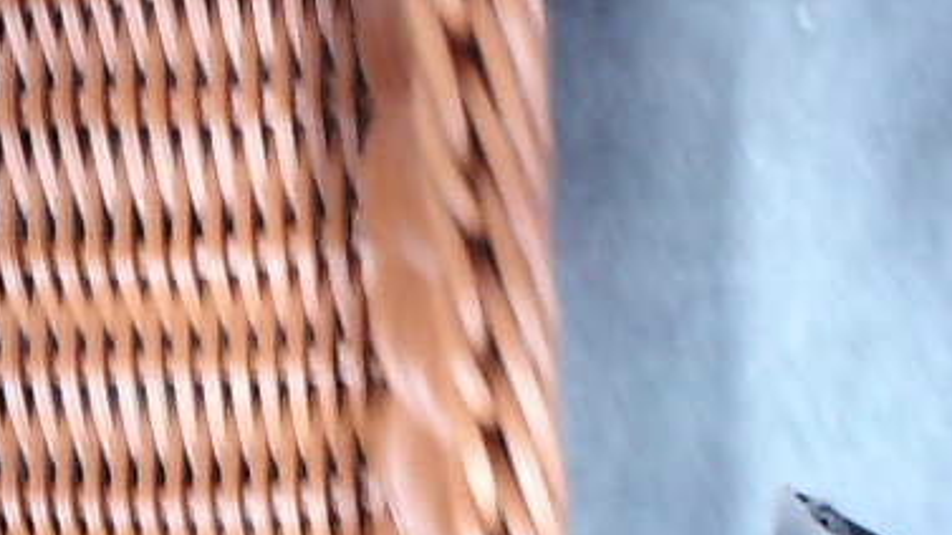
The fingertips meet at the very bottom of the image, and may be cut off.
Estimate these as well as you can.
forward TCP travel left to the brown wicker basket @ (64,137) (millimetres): 74
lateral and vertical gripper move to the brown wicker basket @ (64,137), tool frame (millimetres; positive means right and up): [-57, 28]
